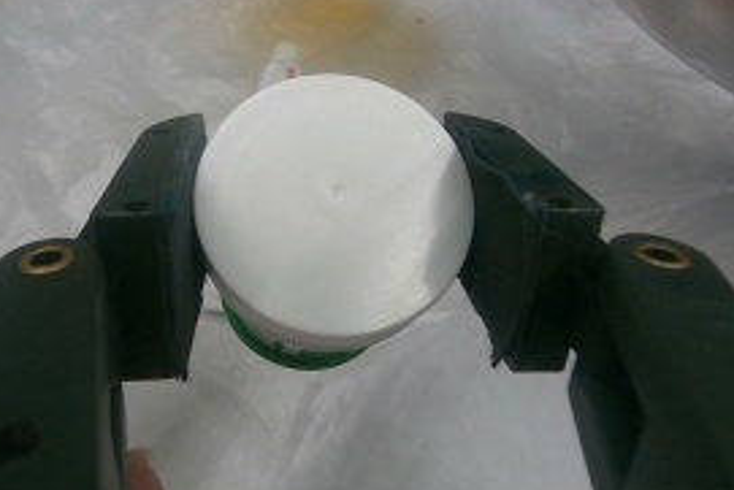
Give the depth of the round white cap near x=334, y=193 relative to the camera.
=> about 3.7 in
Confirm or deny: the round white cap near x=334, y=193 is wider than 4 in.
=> no
